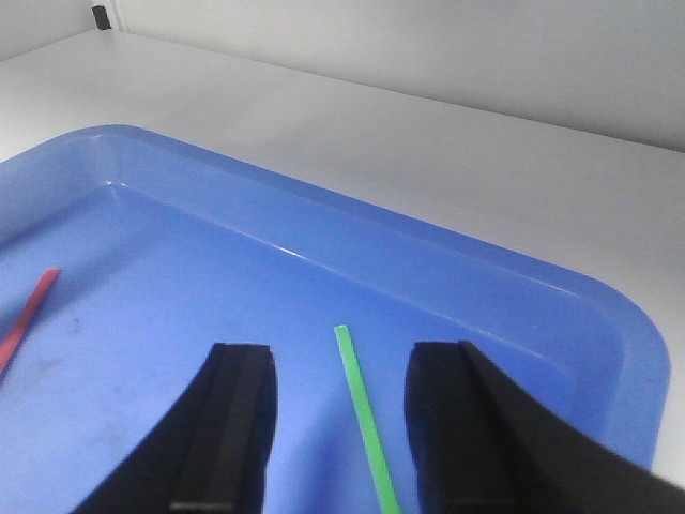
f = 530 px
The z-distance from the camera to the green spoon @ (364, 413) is 19.8cm.
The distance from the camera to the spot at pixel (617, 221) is 28.9cm.
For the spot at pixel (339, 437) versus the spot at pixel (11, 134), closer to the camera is the spot at pixel (339, 437).
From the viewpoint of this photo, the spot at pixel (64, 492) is 17.8cm away.
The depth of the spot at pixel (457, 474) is 7.0cm.
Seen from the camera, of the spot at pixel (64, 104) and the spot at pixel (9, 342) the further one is the spot at pixel (64, 104).
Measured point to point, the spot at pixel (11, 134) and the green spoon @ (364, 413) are 35.7cm apart.
